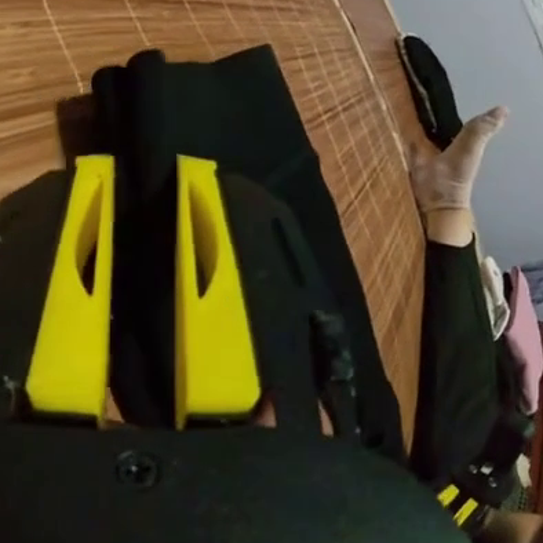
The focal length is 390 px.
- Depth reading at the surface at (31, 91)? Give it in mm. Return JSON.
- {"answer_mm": 193}
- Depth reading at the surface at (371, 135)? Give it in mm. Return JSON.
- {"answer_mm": 741}
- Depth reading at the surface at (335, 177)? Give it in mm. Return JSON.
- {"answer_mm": 563}
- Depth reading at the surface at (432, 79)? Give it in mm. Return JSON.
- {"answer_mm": 1197}
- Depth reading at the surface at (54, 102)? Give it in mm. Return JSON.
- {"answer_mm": 207}
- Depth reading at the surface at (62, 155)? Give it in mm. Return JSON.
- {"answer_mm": 211}
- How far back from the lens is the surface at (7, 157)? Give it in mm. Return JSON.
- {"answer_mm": 180}
